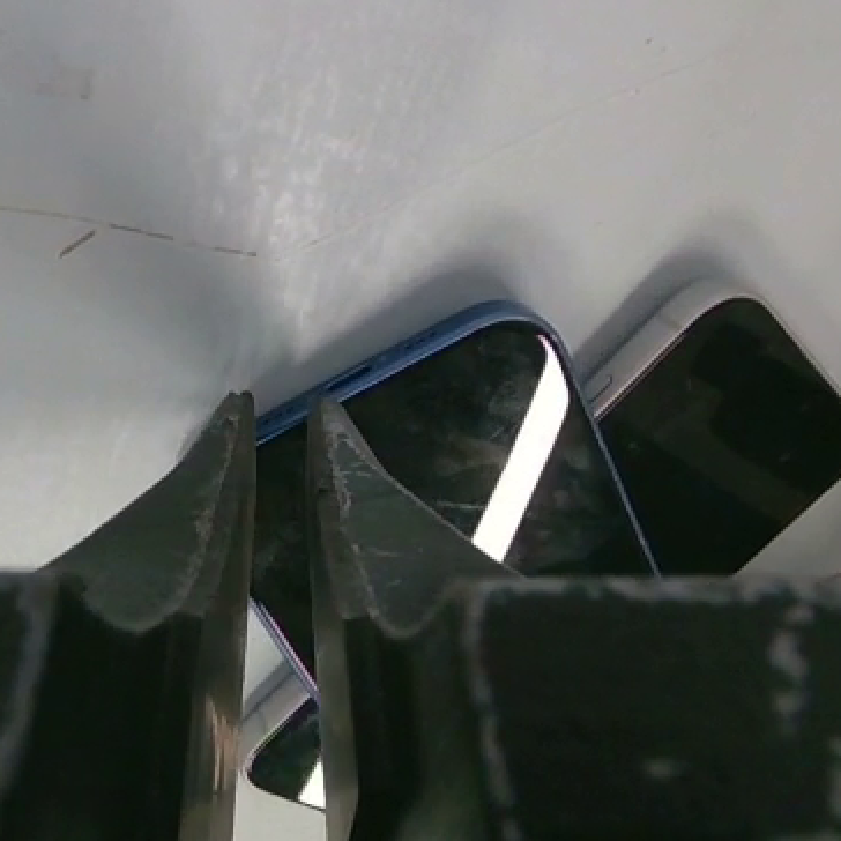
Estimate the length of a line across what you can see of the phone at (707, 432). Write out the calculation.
Physical size: about 4.6 cm
Opposite edges: (631, 498), (803, 351)
Size in the image = sqrt((803 - 631)^2 + (498 - 351)^2) = 226 px
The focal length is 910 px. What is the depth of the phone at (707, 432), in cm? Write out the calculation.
Depth = focal length * physical size / size in the image = 910 * 4.6 / 226 = 18.5 cm
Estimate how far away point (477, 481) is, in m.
0.163
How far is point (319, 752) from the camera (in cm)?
19.3
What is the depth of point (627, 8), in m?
0.145
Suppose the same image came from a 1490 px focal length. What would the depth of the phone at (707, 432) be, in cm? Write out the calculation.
Depth = focal length * physical size / size in the image = 1490 * 4.6 / 226 = 30.3 cm
